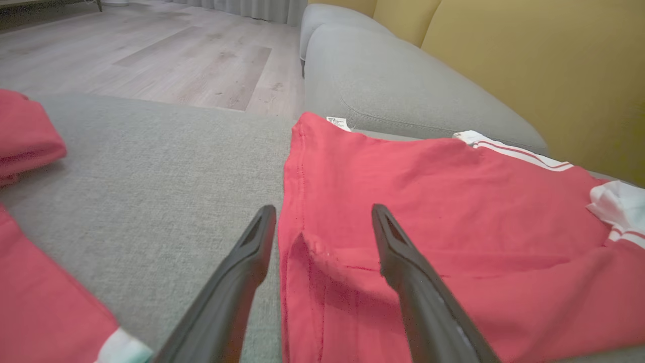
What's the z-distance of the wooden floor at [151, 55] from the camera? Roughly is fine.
138 centimeters
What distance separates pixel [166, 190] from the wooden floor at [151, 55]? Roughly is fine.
168 centimeters
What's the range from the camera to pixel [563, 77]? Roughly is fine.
61 centimeters
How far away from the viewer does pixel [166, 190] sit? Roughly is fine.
17 centimeters
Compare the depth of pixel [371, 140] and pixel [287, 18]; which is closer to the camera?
pixel [371, 140]
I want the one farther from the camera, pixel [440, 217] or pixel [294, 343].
pixel [440, 217]
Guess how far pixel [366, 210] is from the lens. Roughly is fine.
19 centimeters
